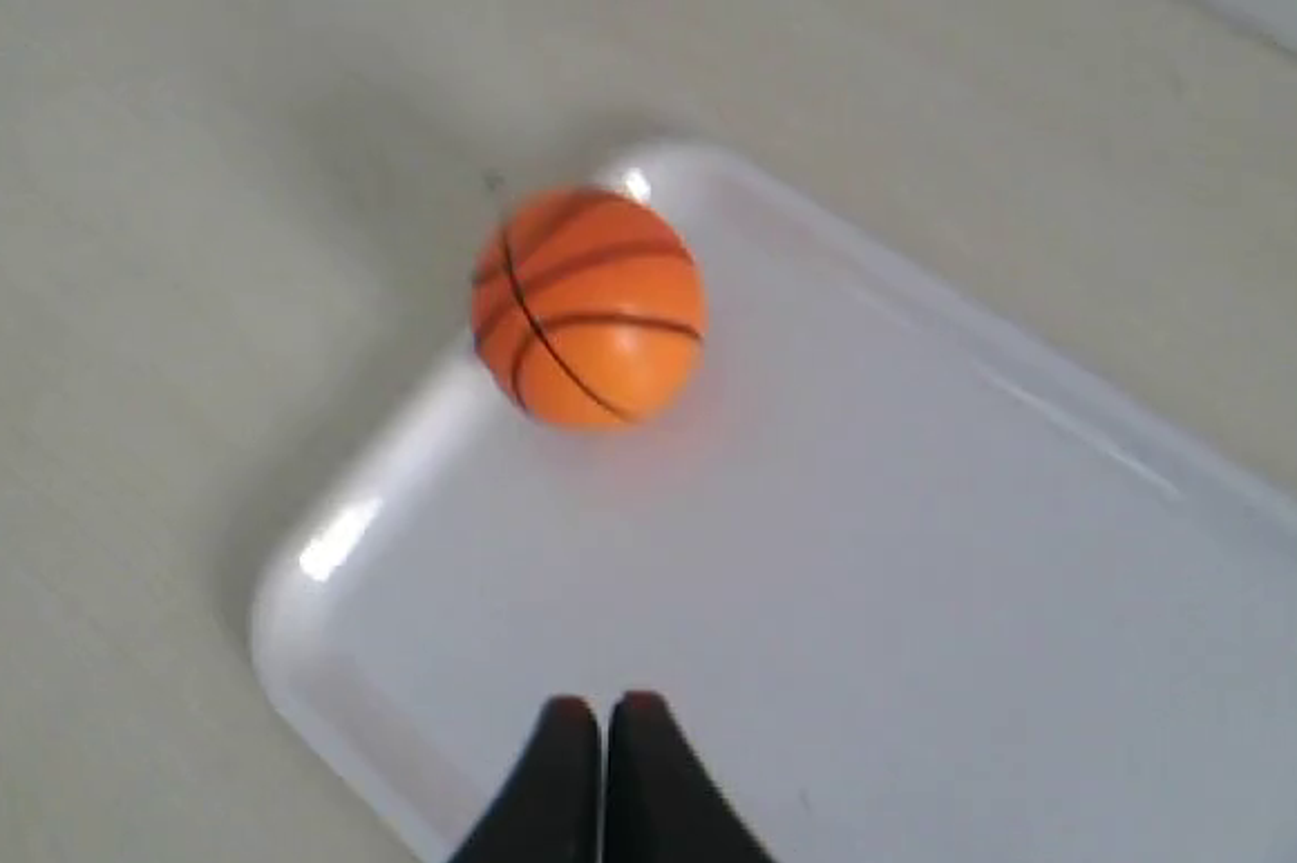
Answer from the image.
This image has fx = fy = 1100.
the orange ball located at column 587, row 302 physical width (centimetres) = 5.6
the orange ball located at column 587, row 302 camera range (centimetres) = 25.1
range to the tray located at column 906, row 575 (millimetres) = 279
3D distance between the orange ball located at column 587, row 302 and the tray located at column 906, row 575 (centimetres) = 10.7
